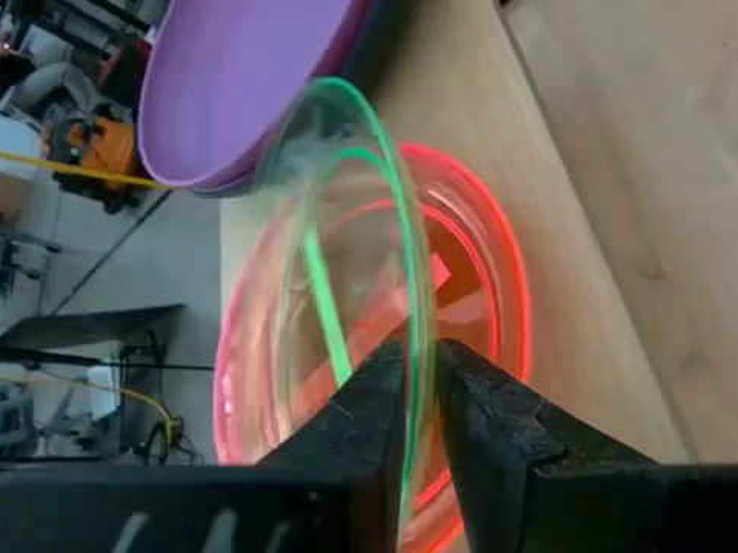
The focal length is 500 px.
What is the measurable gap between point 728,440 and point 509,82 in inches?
7.29

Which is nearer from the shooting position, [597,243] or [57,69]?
[597,243]

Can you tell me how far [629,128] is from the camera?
0.935 feet

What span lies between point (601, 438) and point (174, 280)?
281.9cm

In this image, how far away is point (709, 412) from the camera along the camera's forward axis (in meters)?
0.223

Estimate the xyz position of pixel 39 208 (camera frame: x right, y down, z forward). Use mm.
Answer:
(-3227, -669, 4927)

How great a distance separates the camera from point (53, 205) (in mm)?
4919

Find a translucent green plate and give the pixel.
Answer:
(348, 215)

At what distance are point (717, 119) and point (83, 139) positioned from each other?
12.561ft

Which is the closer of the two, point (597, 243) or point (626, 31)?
point (597, 243)

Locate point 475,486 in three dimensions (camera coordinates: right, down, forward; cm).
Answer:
(1.7, 3.4, 8.0)

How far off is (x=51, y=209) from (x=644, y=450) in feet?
18.903

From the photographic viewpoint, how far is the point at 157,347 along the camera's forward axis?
2.588 m

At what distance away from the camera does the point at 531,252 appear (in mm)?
144

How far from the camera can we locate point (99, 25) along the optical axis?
3.294m

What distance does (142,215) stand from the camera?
10.661 feet

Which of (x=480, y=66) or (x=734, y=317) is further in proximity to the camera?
(x=734, y=317)

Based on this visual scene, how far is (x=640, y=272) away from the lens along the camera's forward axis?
10.24 inches
